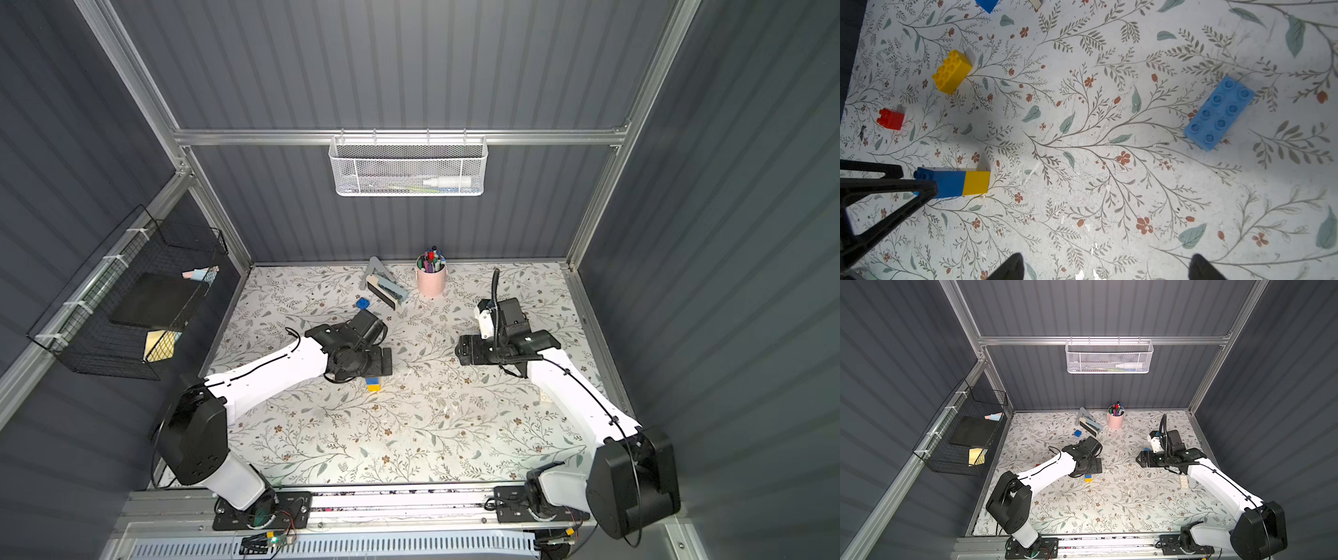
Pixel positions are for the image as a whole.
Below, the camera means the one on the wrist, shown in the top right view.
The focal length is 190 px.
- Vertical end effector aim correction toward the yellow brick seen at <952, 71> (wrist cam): Up.
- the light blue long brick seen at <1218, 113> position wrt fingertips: Right: 4 in, up: 1 in, forward: 5 in.
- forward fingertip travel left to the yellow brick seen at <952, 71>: 11 in.
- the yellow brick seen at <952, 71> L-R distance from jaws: Left: 10 in.
